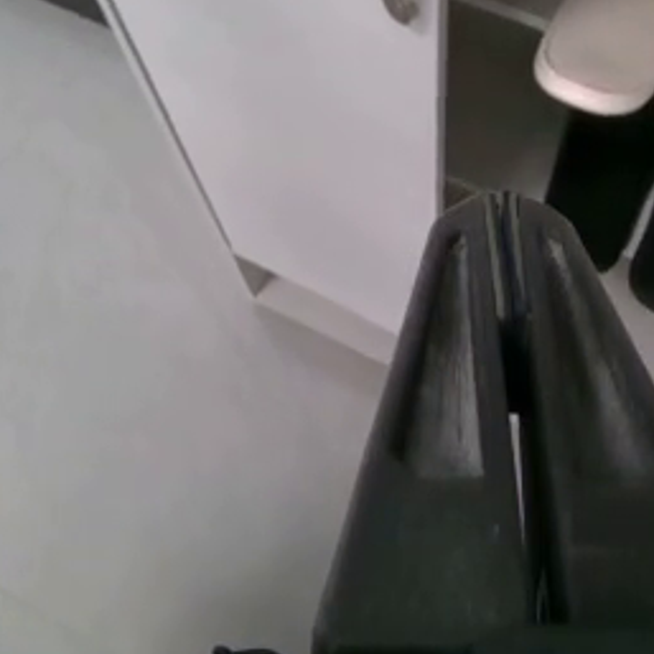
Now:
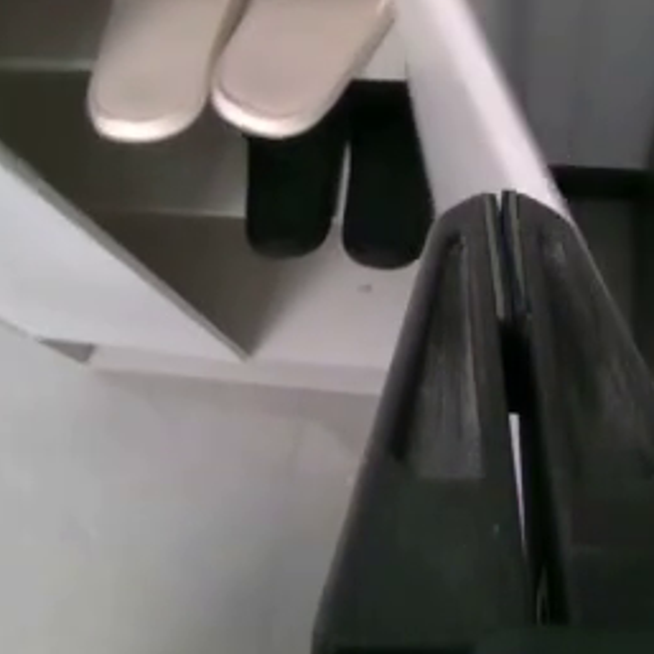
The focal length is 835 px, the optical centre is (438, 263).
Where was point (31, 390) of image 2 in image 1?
[195, 299]
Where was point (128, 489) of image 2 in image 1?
[257, 429]
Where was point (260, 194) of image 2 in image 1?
[561, 192]
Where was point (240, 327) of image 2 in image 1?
hidden
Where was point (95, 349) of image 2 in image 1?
[272, 281]
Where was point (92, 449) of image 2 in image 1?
[235, 377]
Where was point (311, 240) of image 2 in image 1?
[597, 254]
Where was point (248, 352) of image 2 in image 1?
hidden
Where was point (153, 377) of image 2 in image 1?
[318, 330]
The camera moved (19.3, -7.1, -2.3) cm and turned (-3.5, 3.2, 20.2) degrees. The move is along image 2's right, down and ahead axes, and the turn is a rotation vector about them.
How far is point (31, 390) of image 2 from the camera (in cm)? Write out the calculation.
In image 1: (195, 299)
Lens distortion: small
Without the rotation = (195, 299) rotated by (3.5, -3.2, -20.2) degrees = (165, 340)
Parallax in x = 165 - 31 = 134 px
Pixels from centre = 165 - 438 = -273 px
Depth = (focal length × move right - pixels from centre × move ahead) / parallax = (835 × 19.3 - (-273) × (-2.3)) / 134 = (16115.5 - 627.9) / 134 = 15487.6 / 134 = 115.6 cm
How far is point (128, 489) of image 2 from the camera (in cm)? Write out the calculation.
In image 1: (257, 429)
Lens distortion: small
Without the rotation = (257, 429) rotated by (3.5, -3.2, -20.2) degrees = (271, 439)
Parallax in x = 271 - 128 = 143 px
Pixels from centre = 271 - 438 = -167 px
Depth = (focal length × move right - pixels from centre × move ahead) / parallax = (835 × 19.3 - (-167) × (-2.3)) / 143 = (16115.5 - 384.1) / 143 = 15731.4 / 143 = 110.0 cm
